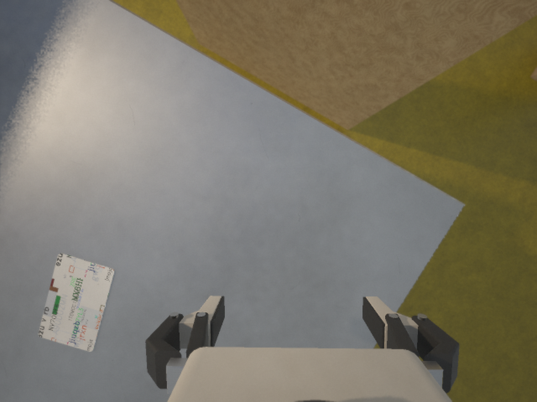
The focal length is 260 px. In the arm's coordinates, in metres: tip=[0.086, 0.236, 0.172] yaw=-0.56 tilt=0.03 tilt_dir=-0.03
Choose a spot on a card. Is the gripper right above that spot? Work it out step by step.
Card: pixel (75, 302)
Where the gripper would land: (285, 267)
Gap right in the picture ≈ -0.198 m
Gap up in the picture ≈ -0.032 m
Picture right, in the arm's axes = (cos(yaw), sin(yaw)) = (cos(-0.56), sin(-0.56)) = (0.847, -0.531)
Picture up, in the arm's axes = (-sin(yaw), cos(yaw)) = (0.531, 0.847)
Move = gap right × picture right + gap up × picture up = -0.198 × (0.847, -0.531) + (-0.032) × (0.531, 0.847) = (-0.185, 0.078) m
Target = tip + move = (0.086, 0.236) + (-0.185, 0.078) = (-0.099, 0.314) m
Distance to move = √((-0.185)² + 0.078²) = 0.201 m
Lined up (within 0.02 m)? 0.201 ≥ 0.02, so no
